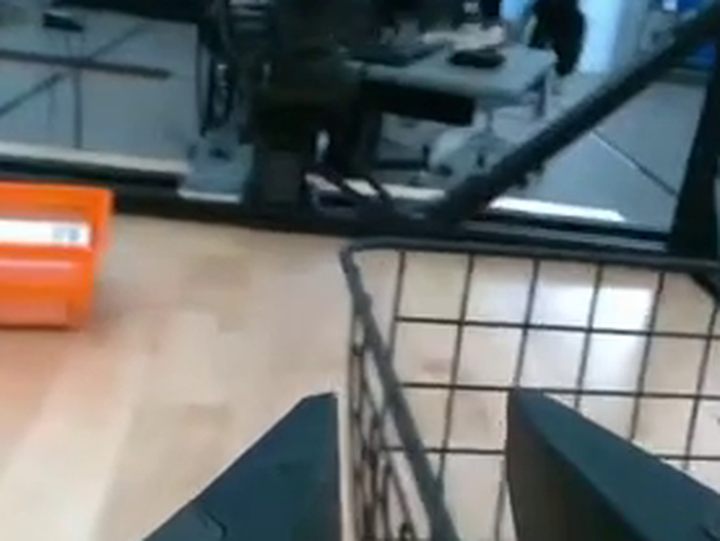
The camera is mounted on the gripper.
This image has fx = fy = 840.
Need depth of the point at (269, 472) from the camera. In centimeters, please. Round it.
roughly 8 centimeters

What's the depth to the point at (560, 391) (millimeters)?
roughly 486 millimeters

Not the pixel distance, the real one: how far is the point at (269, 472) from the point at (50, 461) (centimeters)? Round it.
roughly 33 centimeters

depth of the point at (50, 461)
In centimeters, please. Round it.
roughly 37 centimeters

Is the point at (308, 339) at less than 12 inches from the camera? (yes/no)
no

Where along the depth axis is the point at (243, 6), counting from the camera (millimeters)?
roughly 515 millimeters

